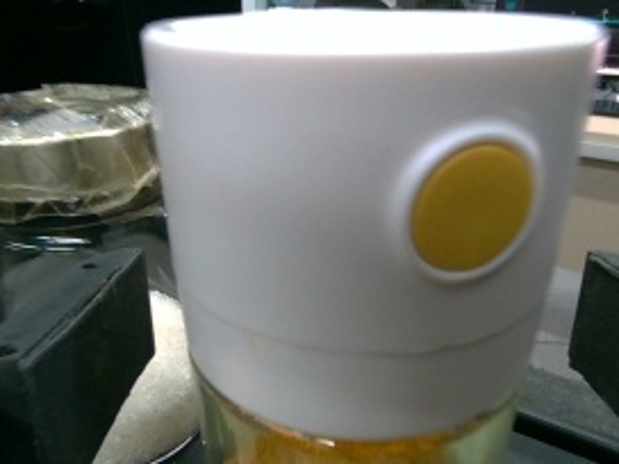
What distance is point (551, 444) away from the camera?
0.339 metres

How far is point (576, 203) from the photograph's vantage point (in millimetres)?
1400

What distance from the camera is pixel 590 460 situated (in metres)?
0.327

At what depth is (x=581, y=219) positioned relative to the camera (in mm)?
1409

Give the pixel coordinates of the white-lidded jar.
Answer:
(367, 192)

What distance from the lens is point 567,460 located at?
1.074ft
